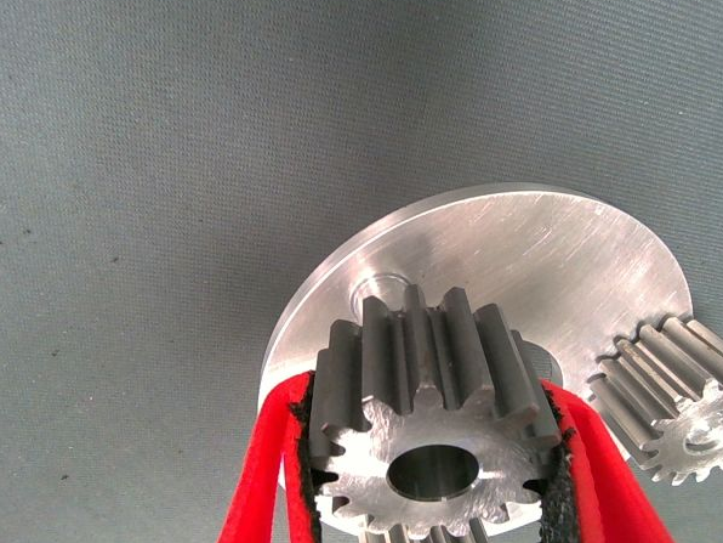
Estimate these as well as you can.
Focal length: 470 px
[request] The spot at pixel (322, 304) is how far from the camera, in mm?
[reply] It's 119 mm away.
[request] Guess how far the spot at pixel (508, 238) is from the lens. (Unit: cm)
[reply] The depth is 12.0 cm.
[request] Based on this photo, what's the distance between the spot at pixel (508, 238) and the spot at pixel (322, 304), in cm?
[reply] approx 5.1 cm
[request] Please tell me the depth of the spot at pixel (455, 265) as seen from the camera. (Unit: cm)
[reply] I'd say 12.1 cm.
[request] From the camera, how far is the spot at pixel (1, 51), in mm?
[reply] It's roughly 91 mm from the lens.
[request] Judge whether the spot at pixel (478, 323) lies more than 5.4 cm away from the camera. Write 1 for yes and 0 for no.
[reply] 1
